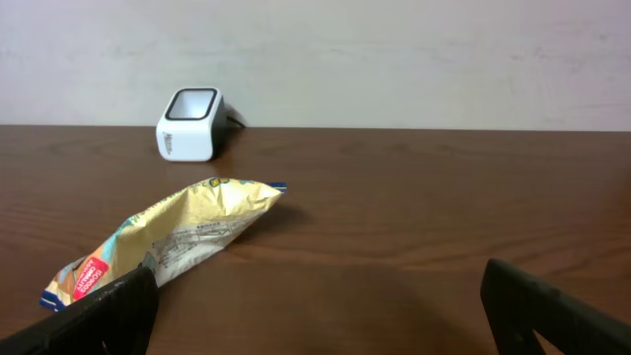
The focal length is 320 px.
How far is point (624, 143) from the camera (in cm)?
52.0
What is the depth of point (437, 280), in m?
0.30
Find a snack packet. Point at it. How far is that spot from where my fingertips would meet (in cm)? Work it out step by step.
Where the fingertips would meet: at (311, 293), depth ~ 9.5 cm
Snack packet: at (168, 238), depth ~ 28.0 cm
Forward = object depth - fingertip depth = 28.0 - 9.5 = 18.5 cm
Right of the fingertips ~ -12.7 cm
Down from the fingertips ~ 2.0 cm
Distance = sqrt(forward**2 + right**2 + down**2) = sqrt(18.5**2 + (-12.7)**2 + 2.0**2) = 22.5 cm
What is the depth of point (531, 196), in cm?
40.3
